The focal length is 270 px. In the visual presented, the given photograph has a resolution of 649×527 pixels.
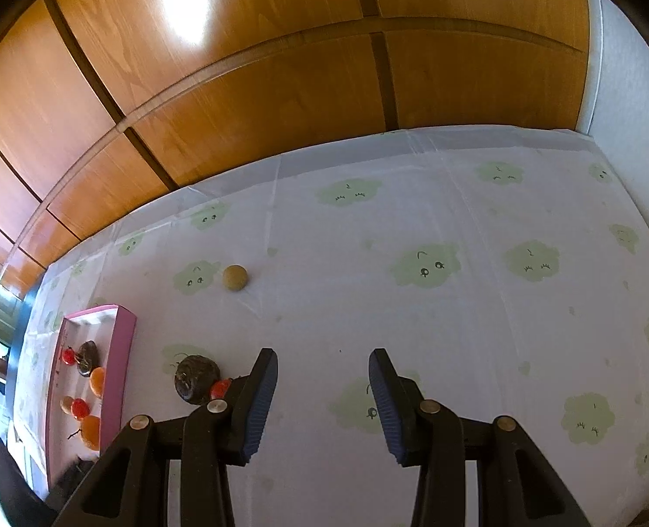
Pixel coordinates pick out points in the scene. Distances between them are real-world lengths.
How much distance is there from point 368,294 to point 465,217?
0.410ft

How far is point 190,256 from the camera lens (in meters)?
0.293

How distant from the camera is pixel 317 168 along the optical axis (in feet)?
1.049

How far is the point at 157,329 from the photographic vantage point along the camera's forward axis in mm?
247

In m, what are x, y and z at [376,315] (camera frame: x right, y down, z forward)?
(0.040, 0.040, 0.202)

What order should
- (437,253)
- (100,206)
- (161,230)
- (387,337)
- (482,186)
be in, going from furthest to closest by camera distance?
(100,206) > (161,230) > (482,186) > (437,253) > (387,337)

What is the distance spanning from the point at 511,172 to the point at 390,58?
0.676 feet

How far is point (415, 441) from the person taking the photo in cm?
6.1

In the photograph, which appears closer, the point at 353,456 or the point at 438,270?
the point at 353,456

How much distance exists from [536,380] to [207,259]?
0.338 metres

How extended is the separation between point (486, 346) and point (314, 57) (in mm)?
360

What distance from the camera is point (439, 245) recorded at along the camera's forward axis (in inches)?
8.75

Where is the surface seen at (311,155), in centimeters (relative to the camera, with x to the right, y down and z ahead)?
(-1.8, -14.7, 34.0)

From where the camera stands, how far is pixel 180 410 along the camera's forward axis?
190 mm

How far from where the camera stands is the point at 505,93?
0.270 metres

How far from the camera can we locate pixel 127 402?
202 millimetres

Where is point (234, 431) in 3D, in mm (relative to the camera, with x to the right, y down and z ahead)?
(-26, 47, 62)

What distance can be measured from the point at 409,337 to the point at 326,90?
31.6 cm

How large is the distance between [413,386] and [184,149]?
44.0cm

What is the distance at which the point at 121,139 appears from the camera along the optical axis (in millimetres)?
314

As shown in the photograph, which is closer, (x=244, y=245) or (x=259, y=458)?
(x=259, y=458)

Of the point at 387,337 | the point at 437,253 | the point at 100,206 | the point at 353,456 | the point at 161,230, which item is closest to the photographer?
the point at 353,456

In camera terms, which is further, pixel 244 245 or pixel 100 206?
pixel 100 206
